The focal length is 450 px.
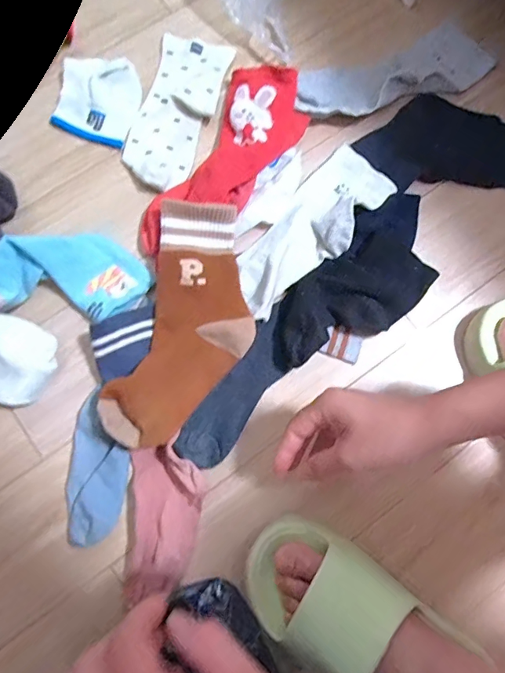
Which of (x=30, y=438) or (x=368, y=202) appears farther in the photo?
(x=368, y=202)

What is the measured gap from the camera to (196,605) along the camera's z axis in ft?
1.05

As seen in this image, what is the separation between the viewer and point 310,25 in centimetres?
55.7

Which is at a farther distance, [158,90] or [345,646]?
[158,90]

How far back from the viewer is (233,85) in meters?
0.53

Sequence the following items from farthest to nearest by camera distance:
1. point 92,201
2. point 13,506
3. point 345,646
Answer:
point 92,201 → point 13,506 → point 345,646

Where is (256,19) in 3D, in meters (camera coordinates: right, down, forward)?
(0.004, -0.377, 0.535)

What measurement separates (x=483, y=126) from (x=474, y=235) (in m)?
0.13

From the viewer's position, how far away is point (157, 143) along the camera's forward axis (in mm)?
520

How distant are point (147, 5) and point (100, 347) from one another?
16.87 inches

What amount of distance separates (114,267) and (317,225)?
0.737 ft

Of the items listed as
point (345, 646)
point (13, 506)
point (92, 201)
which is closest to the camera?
point (345, 646)

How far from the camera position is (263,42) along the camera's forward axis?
1.755ft

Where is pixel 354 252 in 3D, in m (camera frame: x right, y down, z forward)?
(0.112, -0.092, 0.495)

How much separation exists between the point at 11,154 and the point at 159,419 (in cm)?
34.7

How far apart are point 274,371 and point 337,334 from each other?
80 mm

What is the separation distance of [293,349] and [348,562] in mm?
208

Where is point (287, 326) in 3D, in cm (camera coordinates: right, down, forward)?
(3.6, -1.0, 46.8)

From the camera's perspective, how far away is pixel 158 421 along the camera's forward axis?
17.20 inches

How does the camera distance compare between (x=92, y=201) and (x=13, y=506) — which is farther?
(x=92, y=201)

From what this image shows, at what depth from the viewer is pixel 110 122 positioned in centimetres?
51.7

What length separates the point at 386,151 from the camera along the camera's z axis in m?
0.53

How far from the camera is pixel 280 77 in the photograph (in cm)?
50.1
